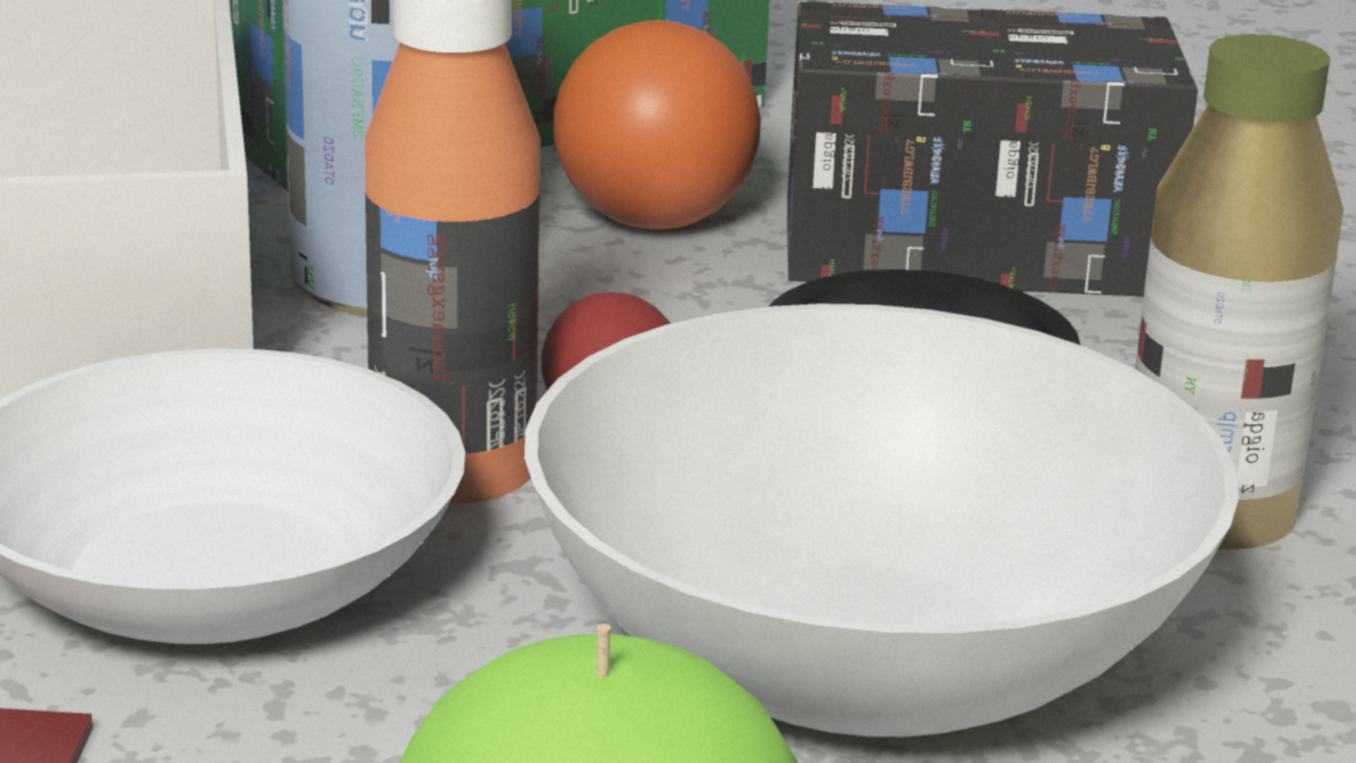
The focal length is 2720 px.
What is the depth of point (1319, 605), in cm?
69.5
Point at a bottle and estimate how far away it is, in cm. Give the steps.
Position in the image: (1248, 270)
Opposite edges: (1146, 277), (1329, 303)
Size in the image = √((1329 − 1146)² + (303 − 277)²) = 185 px
True size ≈ 4.7 cm
Distance from the camera = focal length × true size ÷ size in the image = 2720 × 4.7 ÷ 185 = 69.1 cm
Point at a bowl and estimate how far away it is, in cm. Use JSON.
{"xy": [216, 490], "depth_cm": 71.8}
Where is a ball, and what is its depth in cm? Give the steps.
Position in the image: (657, 125)
Opposite edges: (657, 20), (657, 228)
Size in the image = 228 − 20 = 208 px
True size ≈ 6.7 cm
Distance from the camera = focal length × true size ÷ size in the image = 2720 × 6.7 ÷ 208 = 87.6 cm
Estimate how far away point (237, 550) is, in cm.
69.3
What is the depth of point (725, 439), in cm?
70.8
